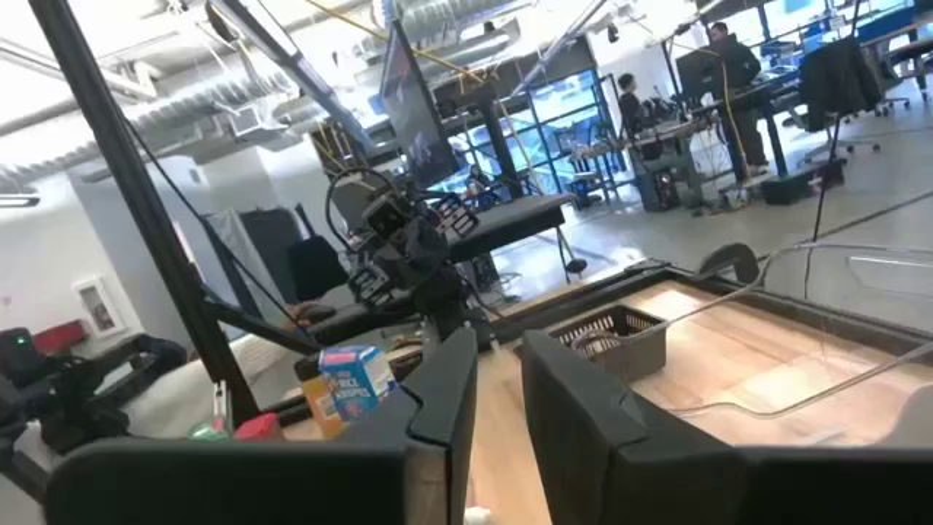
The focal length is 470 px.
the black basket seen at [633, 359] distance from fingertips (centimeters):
44.1
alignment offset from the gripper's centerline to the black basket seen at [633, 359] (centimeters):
17.1 right, 21.7 down
